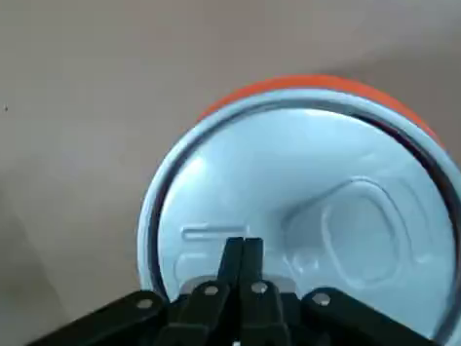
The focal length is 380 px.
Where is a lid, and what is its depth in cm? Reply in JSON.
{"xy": [348, 212], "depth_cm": 17.0}
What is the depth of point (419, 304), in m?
0.17
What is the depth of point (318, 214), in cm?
17.0
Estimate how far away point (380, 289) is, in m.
0.17
